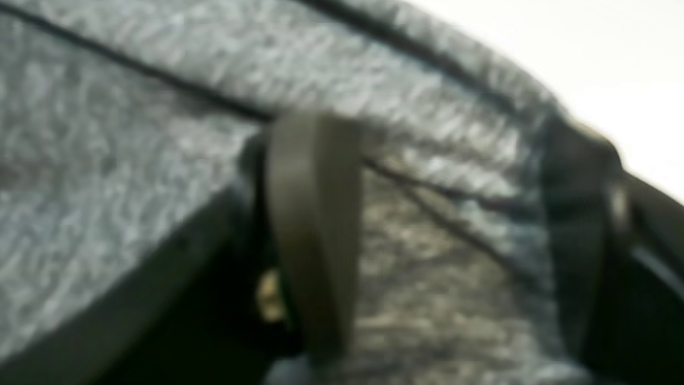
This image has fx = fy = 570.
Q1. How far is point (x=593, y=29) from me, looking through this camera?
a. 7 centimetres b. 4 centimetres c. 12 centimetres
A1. c

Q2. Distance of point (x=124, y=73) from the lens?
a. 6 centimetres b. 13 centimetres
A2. b

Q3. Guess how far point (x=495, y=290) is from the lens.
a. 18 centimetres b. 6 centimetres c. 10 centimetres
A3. c

